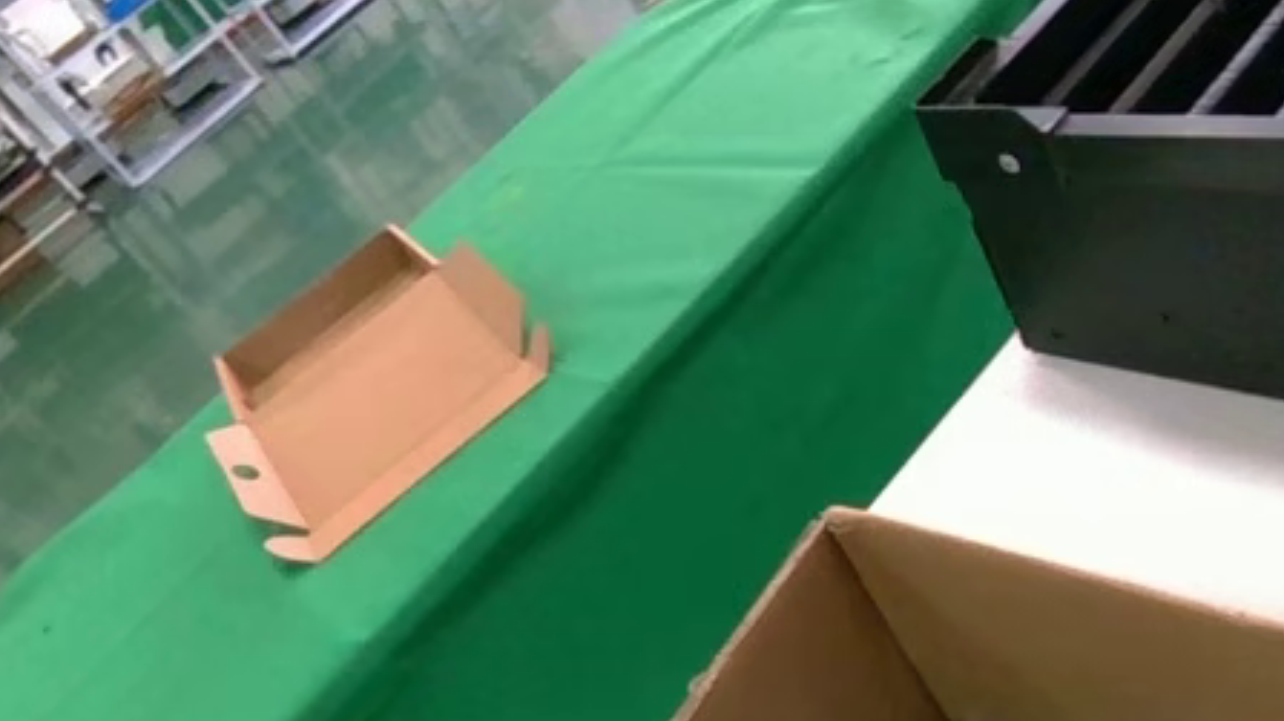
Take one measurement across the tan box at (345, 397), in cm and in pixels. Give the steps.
Actual size ≈ 29.6 cm
Opposite edges: (234, 489), (499, 273)
Size in pixels = √((499 - 234)² + (489 - 273)²) = 342 px
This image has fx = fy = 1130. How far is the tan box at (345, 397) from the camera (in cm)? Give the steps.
Depth = focal length × actual size / size in pixels = 1130 × 29.6 / 342 = 97.8 cm
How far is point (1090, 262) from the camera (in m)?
0.531
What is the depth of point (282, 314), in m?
1.211
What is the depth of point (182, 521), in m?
1.082
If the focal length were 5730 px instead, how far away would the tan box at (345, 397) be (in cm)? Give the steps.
Depth = focal length × actual size / size in pixels = 5730 × 29.6 / 342 = 495.9 cm
